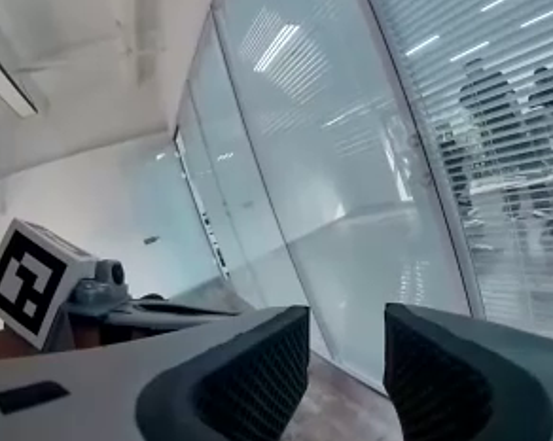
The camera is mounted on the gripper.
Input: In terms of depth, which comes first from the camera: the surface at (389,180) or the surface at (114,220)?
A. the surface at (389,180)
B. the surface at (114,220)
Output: A.
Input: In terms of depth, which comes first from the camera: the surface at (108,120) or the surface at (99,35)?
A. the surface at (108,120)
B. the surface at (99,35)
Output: B.
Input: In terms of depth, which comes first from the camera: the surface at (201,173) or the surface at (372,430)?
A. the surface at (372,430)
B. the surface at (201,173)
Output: A.
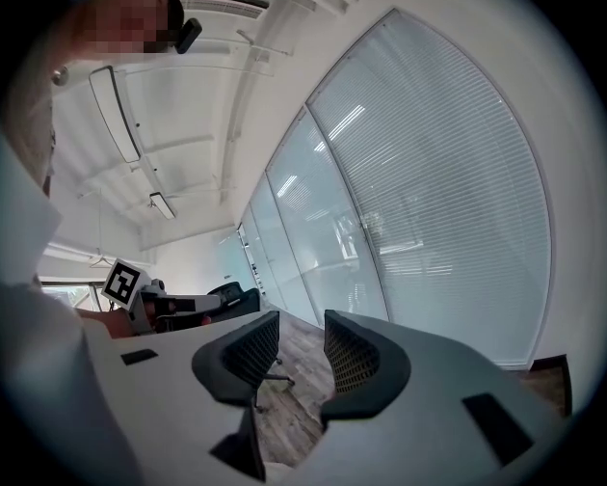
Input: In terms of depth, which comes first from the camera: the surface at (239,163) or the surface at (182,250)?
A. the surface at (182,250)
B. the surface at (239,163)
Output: B.
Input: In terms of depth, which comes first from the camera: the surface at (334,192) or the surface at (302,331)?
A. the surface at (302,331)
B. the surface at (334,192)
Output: B.
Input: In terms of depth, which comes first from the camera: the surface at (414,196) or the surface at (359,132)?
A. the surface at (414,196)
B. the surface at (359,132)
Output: A.
